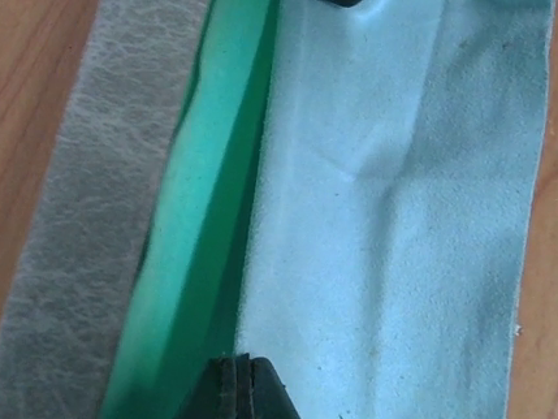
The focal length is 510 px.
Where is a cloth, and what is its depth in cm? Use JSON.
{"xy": [405, 128], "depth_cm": 13.8}
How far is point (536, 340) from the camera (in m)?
0.123
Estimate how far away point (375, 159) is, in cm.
13.8
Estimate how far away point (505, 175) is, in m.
0.129
